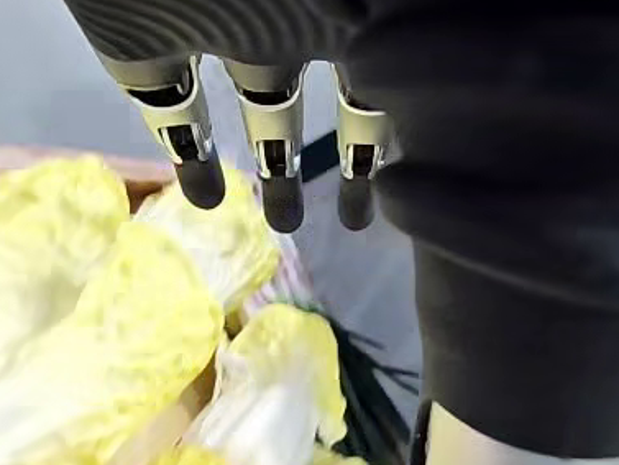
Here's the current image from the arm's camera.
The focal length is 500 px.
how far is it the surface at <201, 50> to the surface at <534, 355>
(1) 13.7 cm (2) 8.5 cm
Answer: 2
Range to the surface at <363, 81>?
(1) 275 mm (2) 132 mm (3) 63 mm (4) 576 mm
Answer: 3
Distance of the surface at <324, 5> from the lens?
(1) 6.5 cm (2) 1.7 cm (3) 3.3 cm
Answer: 1
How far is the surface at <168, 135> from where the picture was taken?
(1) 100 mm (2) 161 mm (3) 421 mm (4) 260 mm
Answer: 2
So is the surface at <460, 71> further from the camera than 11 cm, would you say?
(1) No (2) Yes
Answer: 1
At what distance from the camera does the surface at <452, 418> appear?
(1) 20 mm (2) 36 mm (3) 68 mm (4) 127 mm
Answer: 3
